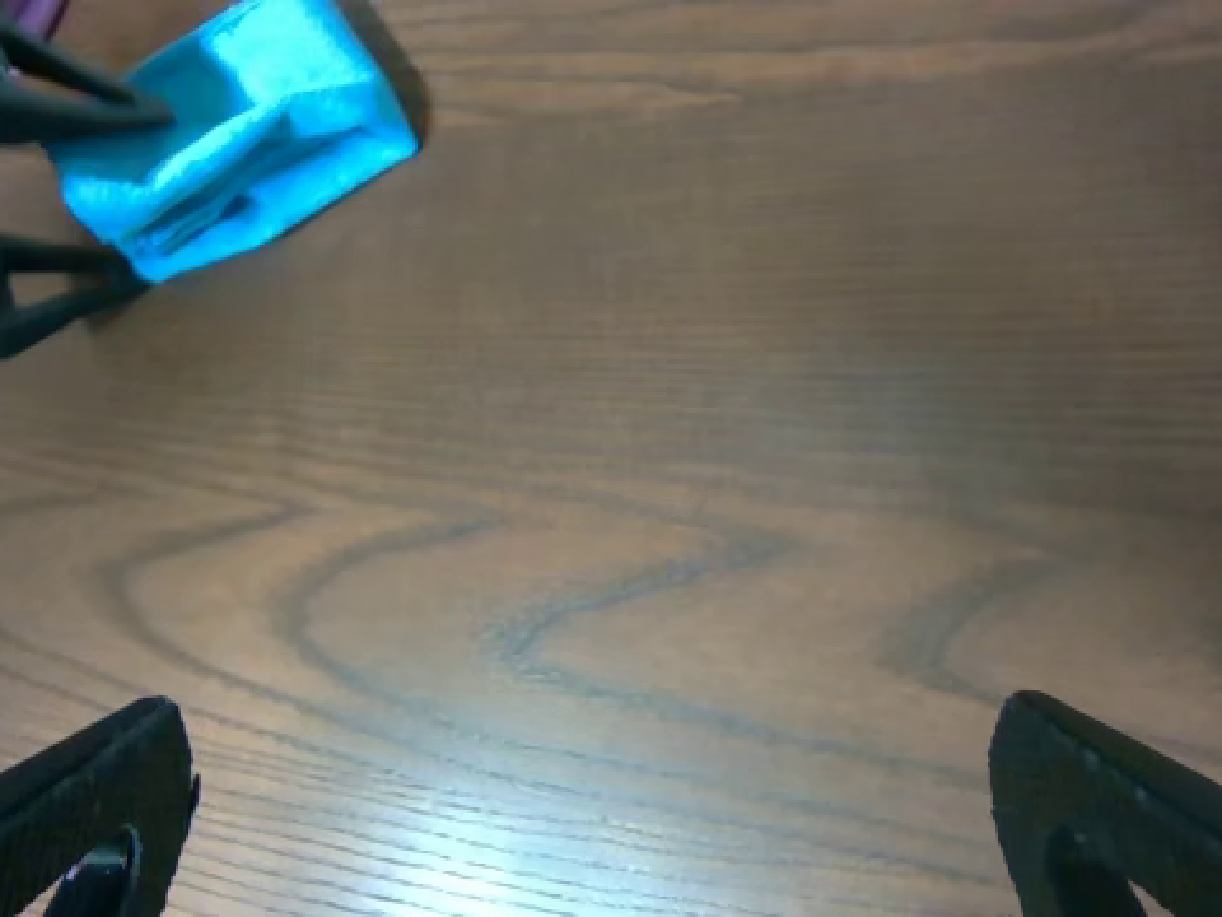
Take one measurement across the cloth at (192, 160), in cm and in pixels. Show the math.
Physical size ≈ 14.0 cm
Edge pixels: (86, 225), (366, 54)
Size in the image = √((366 - 86)² + (225 - 54)²) = 328 px
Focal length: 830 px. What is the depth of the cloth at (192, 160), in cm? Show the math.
Depth = focal length · physical size / size in the image = 830 · 14.0 / 328 = 35.4 cm
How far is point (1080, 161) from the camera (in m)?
0.28
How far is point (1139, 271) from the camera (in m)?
0.27
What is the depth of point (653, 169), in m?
0.34
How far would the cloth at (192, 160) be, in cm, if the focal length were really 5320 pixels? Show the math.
Depth = focal length · physical size / size in the image = 5320 · 14.0 / 328 = 227.1 cm
